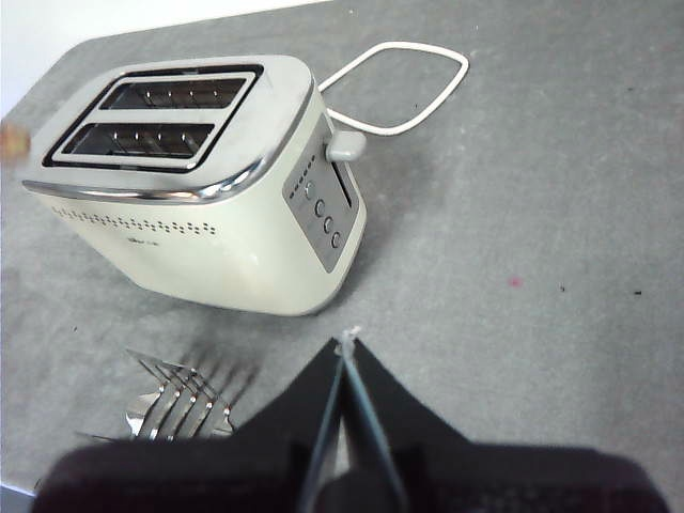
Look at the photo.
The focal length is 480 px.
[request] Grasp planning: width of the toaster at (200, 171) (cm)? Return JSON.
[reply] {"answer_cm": 26.9}
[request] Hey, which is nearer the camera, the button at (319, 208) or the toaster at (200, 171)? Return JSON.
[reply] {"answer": "toaster"}
